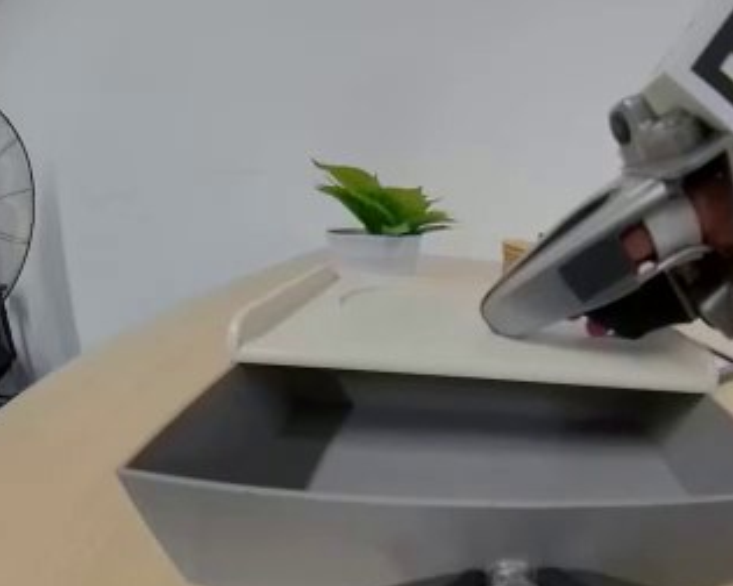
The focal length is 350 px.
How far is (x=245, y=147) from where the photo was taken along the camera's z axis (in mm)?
1056

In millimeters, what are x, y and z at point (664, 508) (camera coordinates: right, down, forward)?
(88, 62, 66)

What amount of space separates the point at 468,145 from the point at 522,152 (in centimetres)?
13.1

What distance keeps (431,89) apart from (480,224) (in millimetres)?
359

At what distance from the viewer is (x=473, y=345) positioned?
0.521 ft

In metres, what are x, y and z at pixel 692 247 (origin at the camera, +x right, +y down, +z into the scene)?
(0.127, -0.029, 0.107)

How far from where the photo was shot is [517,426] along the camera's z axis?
185mm

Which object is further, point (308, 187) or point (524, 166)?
point (308, 187)

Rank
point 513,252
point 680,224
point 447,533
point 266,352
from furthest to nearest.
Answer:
1. point 513,252
2. point 266,352
3. point 680,224
4. point 447,533

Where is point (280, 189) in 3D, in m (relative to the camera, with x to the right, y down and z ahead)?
(-0.241, -0.287, 1.050)

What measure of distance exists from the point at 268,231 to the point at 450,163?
53.3 centimetres

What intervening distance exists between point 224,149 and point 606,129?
1013 mm

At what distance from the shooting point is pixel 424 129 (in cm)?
89.5

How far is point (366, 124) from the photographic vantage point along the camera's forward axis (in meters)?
0.939

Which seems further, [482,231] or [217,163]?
[217,163]

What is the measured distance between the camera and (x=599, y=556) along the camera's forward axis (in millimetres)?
72

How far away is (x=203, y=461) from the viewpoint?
0.456 feet

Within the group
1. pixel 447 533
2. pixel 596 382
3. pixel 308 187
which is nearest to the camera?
pixel 447 533

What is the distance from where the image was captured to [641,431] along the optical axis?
163mm

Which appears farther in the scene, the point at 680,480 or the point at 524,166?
the point at 524,166

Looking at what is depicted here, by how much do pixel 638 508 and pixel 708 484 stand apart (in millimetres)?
91

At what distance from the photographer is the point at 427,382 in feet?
0.683

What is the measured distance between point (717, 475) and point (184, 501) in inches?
8.98
